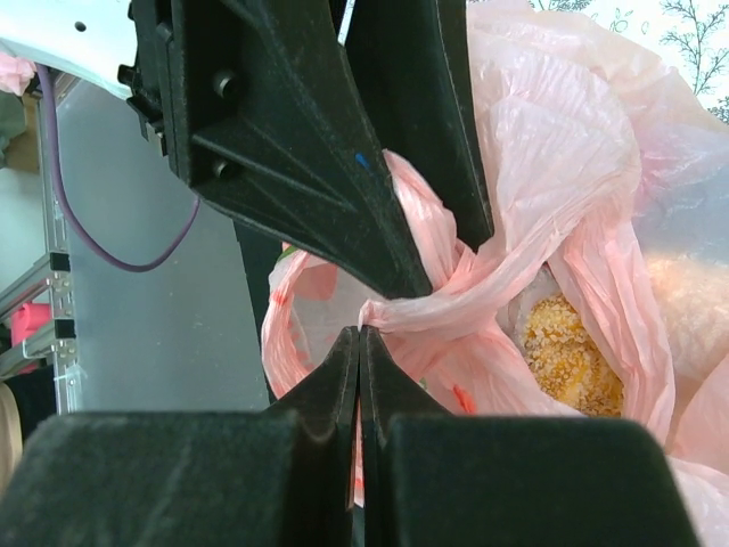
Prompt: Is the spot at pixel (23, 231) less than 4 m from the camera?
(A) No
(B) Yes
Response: (B)

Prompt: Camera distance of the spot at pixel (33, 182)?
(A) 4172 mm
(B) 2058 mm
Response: (B)

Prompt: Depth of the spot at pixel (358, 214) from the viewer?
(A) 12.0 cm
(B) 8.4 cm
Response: (A)

